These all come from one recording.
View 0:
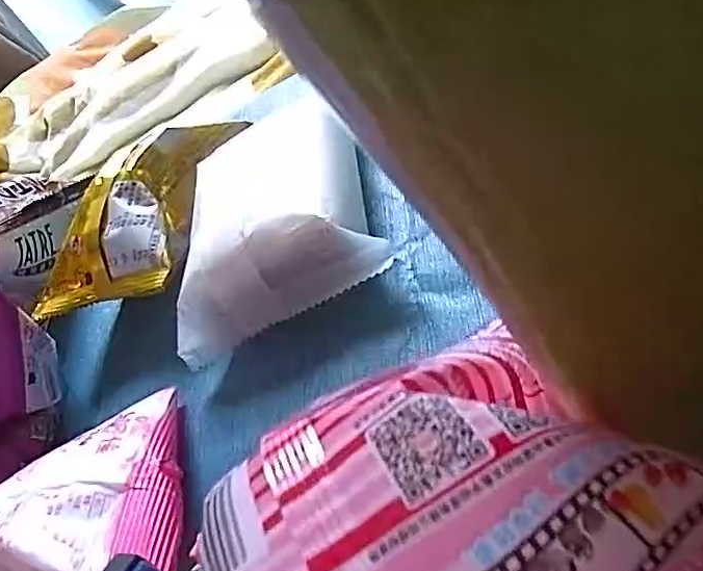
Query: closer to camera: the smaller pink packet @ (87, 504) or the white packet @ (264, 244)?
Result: The smaller pink packet is closest.
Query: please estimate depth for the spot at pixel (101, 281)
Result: The camera is 0.258 m from the spot at pixel (101, 281).
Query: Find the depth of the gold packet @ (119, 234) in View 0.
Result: Close to 0.254 m.
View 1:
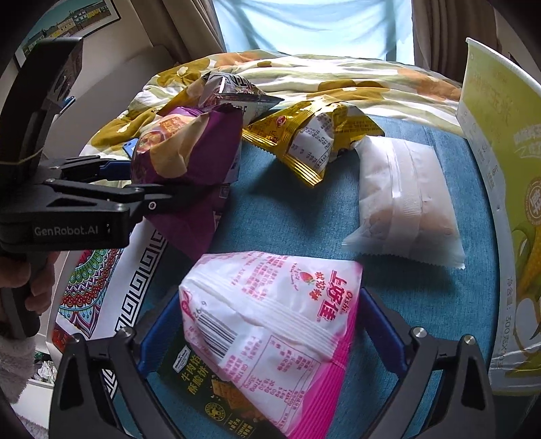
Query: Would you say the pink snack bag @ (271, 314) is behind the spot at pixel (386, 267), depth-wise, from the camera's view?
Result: Nope.
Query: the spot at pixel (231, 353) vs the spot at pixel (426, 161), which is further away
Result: Looks like the spot at pixel (426, 161).
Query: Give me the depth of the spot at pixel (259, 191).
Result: That's 0.165 m.
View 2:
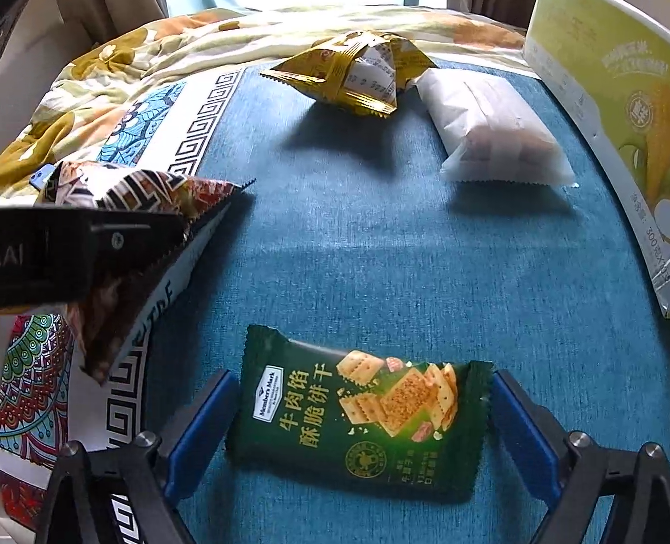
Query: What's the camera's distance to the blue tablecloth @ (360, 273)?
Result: Somewhere near 0.128 m.
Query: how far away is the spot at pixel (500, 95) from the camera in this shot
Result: Close to 0.136 m.
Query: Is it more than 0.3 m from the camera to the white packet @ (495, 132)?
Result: Nope.
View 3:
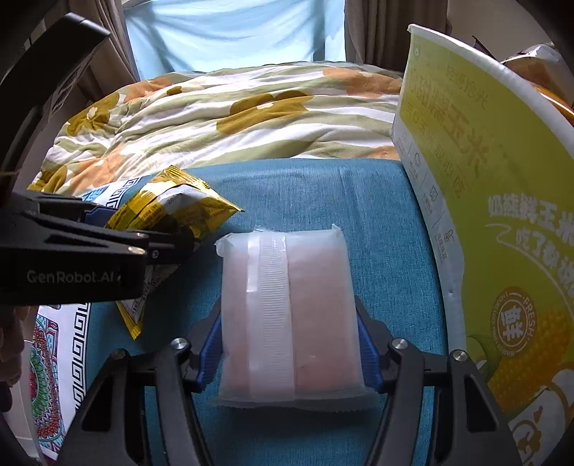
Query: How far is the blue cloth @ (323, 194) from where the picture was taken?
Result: 0.164 m, roughly.
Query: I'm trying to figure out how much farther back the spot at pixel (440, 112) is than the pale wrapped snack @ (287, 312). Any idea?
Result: Close to 0.020 m.
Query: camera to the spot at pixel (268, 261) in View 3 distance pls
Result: Approximately 0.105 m.
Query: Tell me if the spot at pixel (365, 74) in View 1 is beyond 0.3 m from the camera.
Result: Yep.
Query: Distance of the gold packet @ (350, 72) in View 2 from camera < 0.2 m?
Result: Yep.
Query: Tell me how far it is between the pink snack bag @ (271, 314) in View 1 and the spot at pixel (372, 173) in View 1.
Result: 0.099 m or so.
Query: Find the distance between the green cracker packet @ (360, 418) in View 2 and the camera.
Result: The depth is 0.093 m.
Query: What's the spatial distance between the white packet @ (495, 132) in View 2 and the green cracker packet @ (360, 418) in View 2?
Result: About 0.139 m.
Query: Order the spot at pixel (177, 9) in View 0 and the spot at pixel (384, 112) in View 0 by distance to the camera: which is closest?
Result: The spot at pixel (384, 112) in View 0 is closest.
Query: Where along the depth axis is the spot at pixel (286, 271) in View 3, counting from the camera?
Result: Estimated at 0.102 m.
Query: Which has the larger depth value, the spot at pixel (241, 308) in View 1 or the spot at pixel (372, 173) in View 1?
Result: The more distant is the spot at pixel (372, 173) in View 1.
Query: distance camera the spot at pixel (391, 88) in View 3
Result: It's about 0.570 m away.
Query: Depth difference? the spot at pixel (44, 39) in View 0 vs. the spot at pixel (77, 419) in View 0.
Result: It's 1.198 m deeper.
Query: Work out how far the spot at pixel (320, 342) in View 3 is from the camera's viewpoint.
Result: Its depth is about 0.088 m.
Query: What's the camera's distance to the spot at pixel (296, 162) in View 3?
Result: About 0.181 m from the camera.
